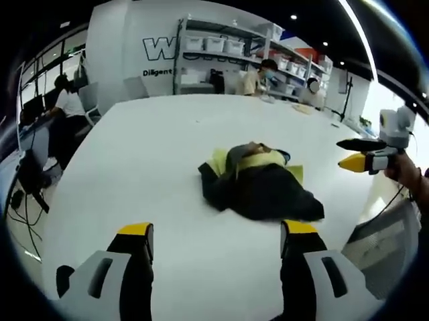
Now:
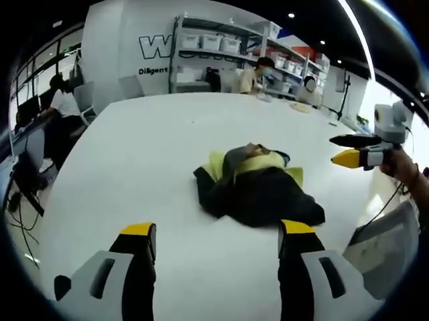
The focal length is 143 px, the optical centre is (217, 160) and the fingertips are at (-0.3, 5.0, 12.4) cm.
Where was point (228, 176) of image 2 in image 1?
[231, 172]
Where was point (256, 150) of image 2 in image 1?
[258, 148]
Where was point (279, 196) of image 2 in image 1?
[280, 191]
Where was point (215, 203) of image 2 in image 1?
[218, 197]
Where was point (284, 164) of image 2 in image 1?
[284, 162]
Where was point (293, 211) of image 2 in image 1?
[293, 207]
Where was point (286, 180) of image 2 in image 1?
[286, 177]
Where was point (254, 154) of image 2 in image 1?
[255, 151]
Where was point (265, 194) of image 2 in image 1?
[265, 189]
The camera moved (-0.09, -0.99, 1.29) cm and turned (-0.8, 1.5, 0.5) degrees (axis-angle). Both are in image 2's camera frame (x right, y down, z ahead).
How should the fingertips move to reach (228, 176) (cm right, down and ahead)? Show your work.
Match in image 1: (231, 172)
Lens distortion: small
Corrected for the turn = (231, 172) rotated by (0.8, -1.5, -0.5) degrees = (227, 170)
Shift in y = 170 − 176 = -6 px, too small to triangulate
Estimated depth ≈ 21.5 cm
Right of the camera = (x − centre x) × depth ÷ focal length = (228 − 217) × 21.5 ÷ 143 = 1.7 cm
Down from the camera = (y − centre y) × depth ÷ focal length = (176 − 160) × 21.5 ÷ 143 = 2.4 cm
From the fingertips = (right, down, depth) − fingertips = (1.7, 2.4, 21.5) − (-0.3, 5.0, 12.4) = (2.0, -2.6, 9.1) cm
Between the fingers? no
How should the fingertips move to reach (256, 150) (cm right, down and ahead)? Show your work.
Match in image 1: (258, 148)
Lens distortion: small
Corrected for the turn = (258, 148) rotated by (0.8, -1.5, -0.5) degrees = (254, 146)
Shift in y = 146 − 150 = -4 px, too small to triangulate
Estimated depth ≈ 29.9 cm
Right of the camera = (x − centre x) × depth ÷ focal length = (256 − 217) × 29.9 ÷ 143 = 8.2 cm
Down from the camera = (y − centre y) × depth ÷ focal length = (150 − 160) × 29.9 ÷ 143 = -2.1 cm
From the fingertips = (right, down, depth) − fingertips = (8.2, -2.1, 29.9) − (-0.3, 5.0, 12.4) = (8.5, -7.1, 17.5) cm
Between the fingers? no
